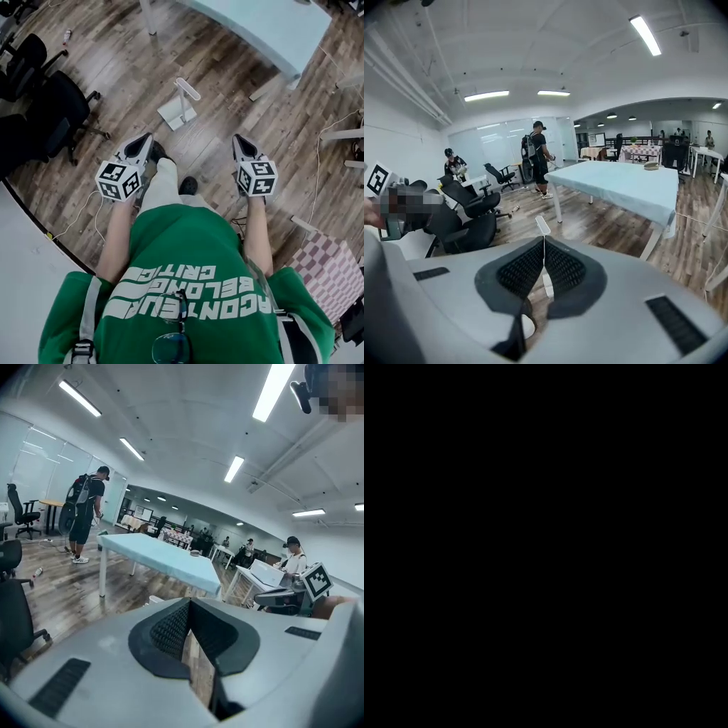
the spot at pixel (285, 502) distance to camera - 2.89 m
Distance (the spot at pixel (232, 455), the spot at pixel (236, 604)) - 3.86 m
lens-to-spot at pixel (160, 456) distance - 3.52 m
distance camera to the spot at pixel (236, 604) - 1.86 m
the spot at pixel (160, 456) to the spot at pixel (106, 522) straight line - 3.78 m
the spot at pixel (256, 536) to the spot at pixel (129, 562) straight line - 5.37 m
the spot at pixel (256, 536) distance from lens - 4.56 m
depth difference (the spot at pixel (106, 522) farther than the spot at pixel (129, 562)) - 2.38 m
